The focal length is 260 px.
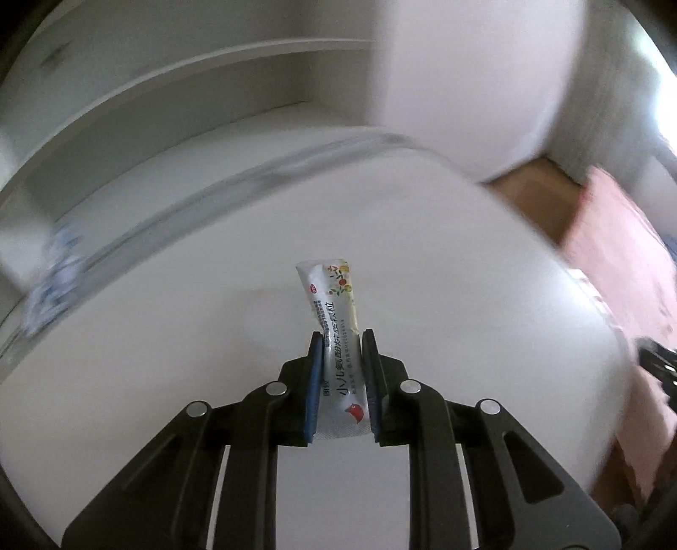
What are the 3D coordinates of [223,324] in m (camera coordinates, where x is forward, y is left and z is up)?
(0.144, 0.070, -0.031)

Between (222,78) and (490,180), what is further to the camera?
(490,180)

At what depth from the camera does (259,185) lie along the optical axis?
22.2 cm

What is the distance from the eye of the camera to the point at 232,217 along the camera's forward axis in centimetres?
19.6

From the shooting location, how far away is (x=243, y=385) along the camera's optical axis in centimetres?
12.5

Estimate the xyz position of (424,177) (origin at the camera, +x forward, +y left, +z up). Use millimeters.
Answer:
(243, -87, 100)

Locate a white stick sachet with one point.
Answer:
[336,314]

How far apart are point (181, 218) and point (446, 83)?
77.1cm

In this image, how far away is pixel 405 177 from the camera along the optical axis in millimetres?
239

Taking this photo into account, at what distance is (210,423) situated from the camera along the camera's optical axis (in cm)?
6.2

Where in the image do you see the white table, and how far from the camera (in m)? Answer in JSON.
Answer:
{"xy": [169, 322], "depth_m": 0.141}

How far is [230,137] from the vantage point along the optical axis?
11.09 inches

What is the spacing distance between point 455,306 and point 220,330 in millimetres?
150

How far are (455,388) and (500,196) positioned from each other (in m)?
1.618

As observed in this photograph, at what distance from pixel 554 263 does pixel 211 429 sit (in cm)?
28.6

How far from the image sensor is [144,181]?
231 millimetres

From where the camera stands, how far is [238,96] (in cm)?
28.9

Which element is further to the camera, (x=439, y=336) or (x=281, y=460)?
(x=439, y=336)
